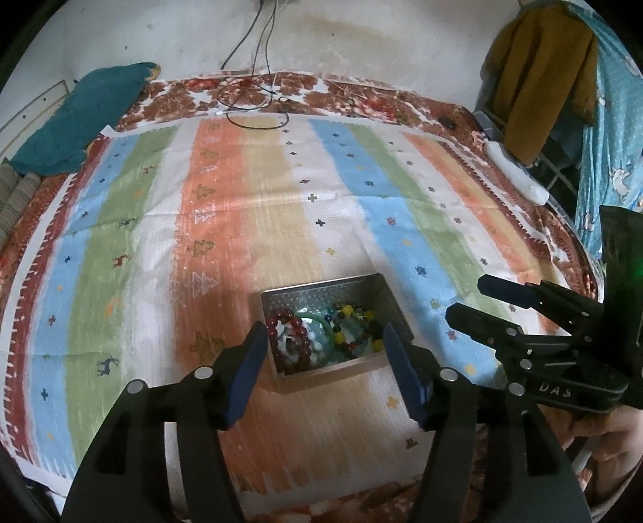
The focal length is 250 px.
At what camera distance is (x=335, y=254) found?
0.371 meters

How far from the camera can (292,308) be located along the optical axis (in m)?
0.279

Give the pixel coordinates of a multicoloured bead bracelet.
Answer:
[359,322]

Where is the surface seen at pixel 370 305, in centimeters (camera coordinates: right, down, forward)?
(5.7, 5.1, 31.3)

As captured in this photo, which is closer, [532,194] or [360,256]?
[360,256]

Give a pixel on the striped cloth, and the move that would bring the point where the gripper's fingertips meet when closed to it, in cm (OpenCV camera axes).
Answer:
[224,242], offset (-14.8, -6.8, 20.8)

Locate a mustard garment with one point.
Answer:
(537, 71)

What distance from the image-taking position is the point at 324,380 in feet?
0.754

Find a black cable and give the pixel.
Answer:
[253,109]

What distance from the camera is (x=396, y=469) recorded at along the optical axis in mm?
191

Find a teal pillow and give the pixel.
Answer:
(79,121)

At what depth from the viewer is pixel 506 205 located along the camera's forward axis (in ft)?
2.173

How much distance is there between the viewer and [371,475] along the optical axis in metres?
0.186

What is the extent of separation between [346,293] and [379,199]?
0.831ft

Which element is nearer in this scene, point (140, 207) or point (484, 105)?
point (140, 207)

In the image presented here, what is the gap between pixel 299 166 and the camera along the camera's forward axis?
0.491 metres

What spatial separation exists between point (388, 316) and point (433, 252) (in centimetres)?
20.7

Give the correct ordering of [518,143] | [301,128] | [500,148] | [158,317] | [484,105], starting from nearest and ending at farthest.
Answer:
[158,317], [301,128], [518,143], [500,148], [484,105]

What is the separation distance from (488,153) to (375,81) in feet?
2.075

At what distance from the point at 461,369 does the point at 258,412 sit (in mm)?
271

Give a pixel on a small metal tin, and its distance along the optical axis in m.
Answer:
(377,283), 0.288 m

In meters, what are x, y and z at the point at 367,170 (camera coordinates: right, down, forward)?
(0.095, -0.219, 0.538)

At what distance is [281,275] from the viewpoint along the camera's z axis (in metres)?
0.330
